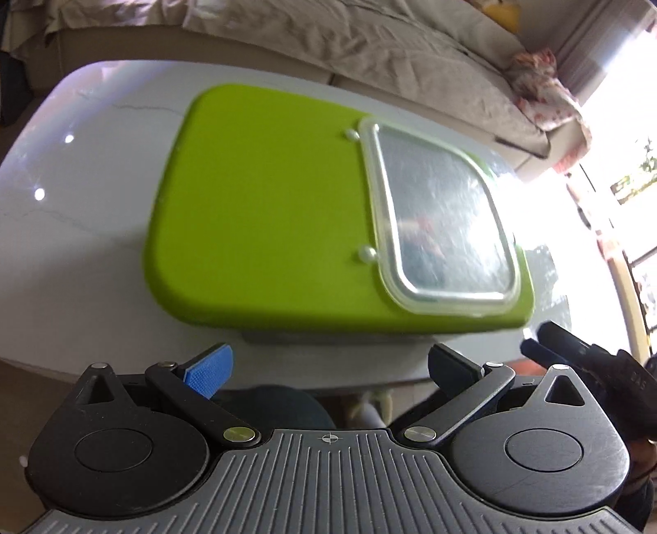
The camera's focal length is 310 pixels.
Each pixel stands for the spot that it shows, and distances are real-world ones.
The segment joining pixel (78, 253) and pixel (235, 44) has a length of 85.1 centimeters.
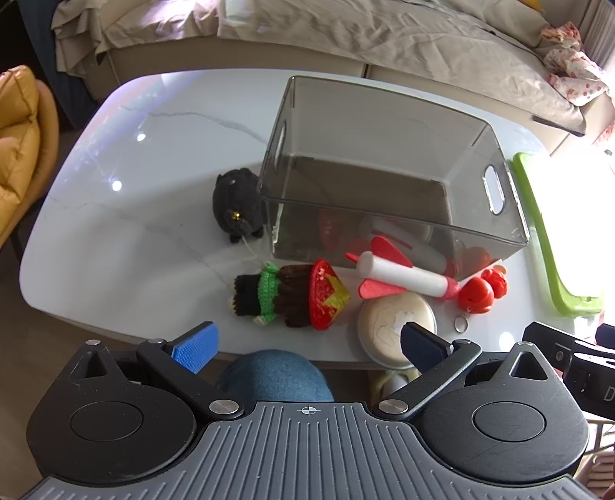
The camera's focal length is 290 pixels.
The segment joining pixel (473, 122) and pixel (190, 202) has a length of 44.3 centimeters.
